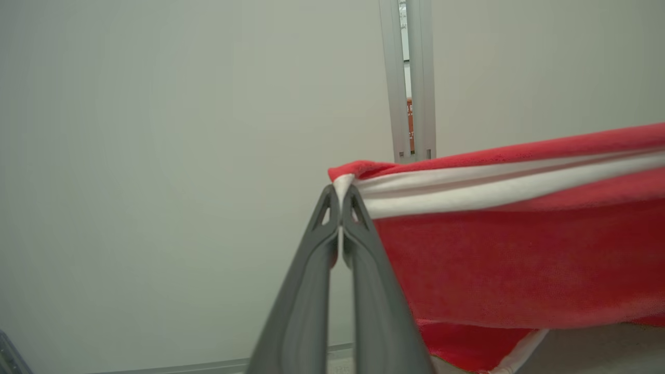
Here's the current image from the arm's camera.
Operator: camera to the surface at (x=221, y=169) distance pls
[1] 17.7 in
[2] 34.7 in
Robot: [1]
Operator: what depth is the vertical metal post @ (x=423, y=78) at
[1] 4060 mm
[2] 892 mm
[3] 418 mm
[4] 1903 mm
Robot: [3]
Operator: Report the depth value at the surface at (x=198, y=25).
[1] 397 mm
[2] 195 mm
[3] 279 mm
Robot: [1]
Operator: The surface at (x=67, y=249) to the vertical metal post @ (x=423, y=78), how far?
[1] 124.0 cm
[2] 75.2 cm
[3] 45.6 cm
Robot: [2]
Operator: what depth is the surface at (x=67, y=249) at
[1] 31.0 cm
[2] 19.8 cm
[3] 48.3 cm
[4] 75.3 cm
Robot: [3]
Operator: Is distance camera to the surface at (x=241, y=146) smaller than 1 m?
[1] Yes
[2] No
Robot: [1]
